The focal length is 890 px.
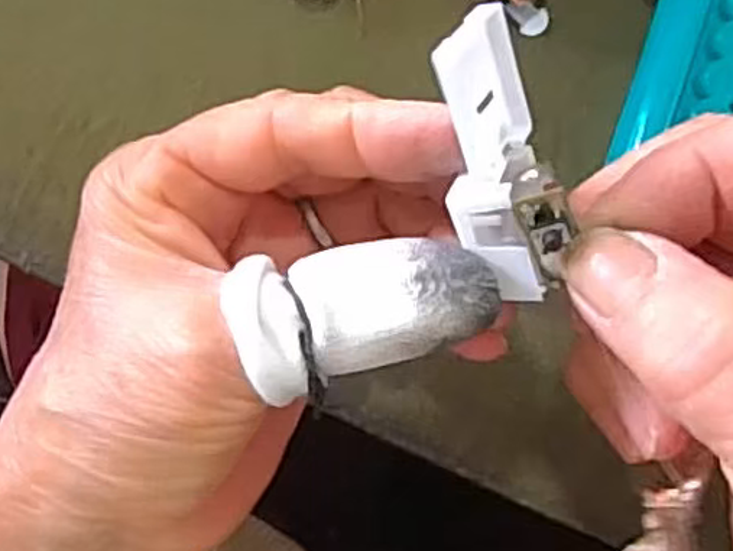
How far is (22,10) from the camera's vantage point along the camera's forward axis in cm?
24.7

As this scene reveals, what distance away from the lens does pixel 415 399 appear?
271 millimetres

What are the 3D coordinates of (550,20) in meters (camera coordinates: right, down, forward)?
(0.054, -0.077, 0.276)

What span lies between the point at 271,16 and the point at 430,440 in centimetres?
13.3

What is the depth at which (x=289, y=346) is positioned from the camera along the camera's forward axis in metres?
0.172

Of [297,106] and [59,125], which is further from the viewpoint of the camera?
[59,125]

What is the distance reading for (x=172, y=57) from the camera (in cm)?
26.0

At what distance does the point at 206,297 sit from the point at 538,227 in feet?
0.208

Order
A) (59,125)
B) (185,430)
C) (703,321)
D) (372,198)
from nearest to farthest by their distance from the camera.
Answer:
(703,321)
(185,430)
(372,198)
(59,125)

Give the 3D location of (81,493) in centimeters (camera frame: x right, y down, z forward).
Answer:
(-5.9, 4.5, 18.1)

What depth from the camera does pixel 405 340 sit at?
177mm

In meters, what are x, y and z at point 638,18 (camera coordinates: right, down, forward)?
(0.079, -0.077, 0.280)

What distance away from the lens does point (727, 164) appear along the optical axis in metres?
0.169

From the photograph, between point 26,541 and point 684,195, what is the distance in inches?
5.91

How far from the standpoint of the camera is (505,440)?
27.7 cm

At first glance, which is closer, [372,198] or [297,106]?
[297,106]

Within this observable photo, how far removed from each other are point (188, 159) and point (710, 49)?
0.153 m

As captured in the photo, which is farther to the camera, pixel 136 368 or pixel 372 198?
pixel 372 198

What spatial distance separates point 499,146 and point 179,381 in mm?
75

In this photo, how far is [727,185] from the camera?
6.70 inches

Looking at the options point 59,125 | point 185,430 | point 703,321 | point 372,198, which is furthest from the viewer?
point 59,125

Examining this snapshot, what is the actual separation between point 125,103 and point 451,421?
134mm

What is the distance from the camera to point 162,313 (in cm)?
17.7
